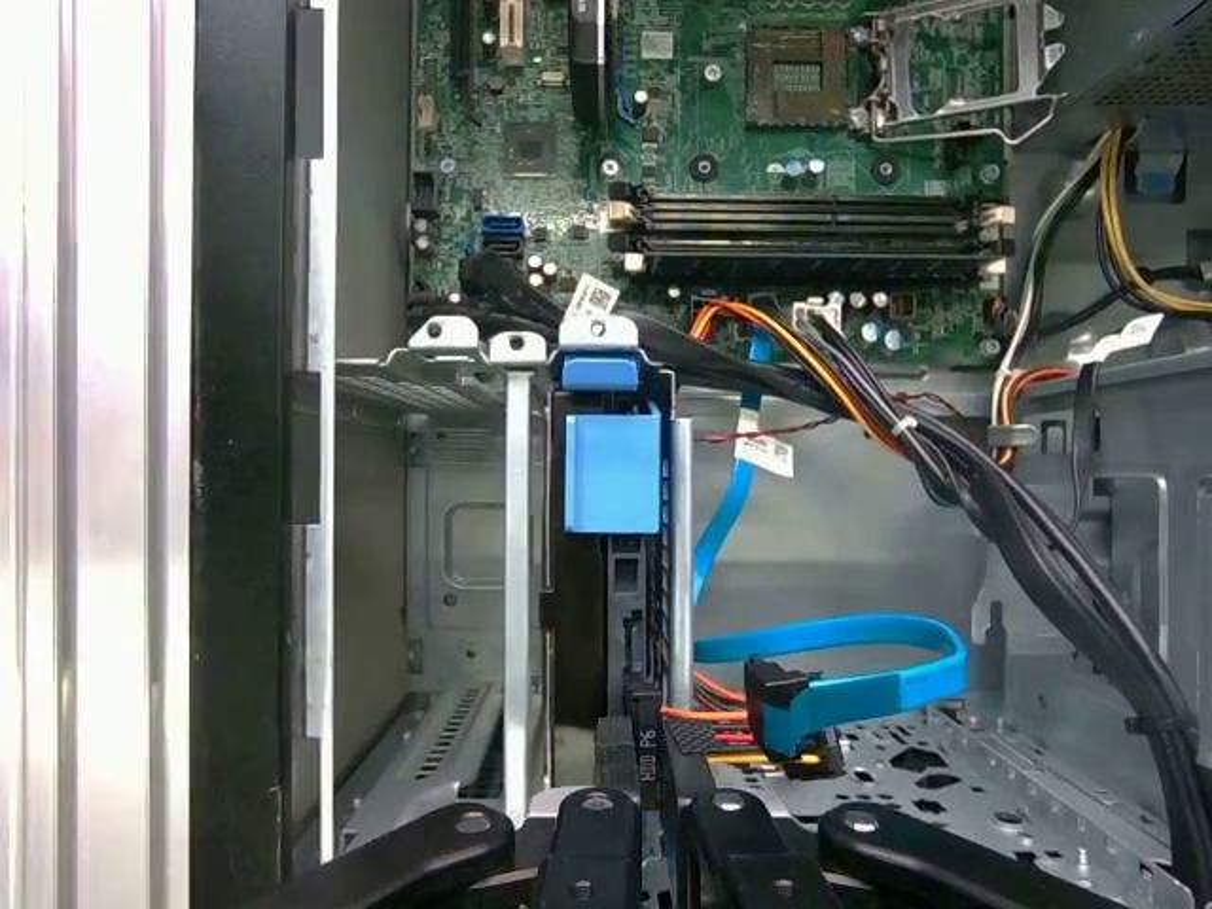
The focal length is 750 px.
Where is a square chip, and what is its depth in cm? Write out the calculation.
Position in the image: (798, 86)
Opposite edges: (747, 77), (847, 77)
Size in pixels = 847 - 747 = 100 px
Physical size ≈ 4.1 cm
Distance = focal length × physical size / size in pixels = 750 × 4.1 / 100 = 30.7 cm
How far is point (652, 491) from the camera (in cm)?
16.7
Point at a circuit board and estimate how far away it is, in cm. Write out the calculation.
Position in the image: (502, 146)
Opposite edges: (415, 156), (1005, 189)
Size in pixels = √((1005 - 415)² + (189 - 156)²) = 591 px
Physical size ≈ 24.3 cm
Distance = focal length × physical size / size in pixels = 750 × 24.3 / 591 = 30.8 cm
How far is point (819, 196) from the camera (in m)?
0.30
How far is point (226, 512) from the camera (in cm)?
14.9
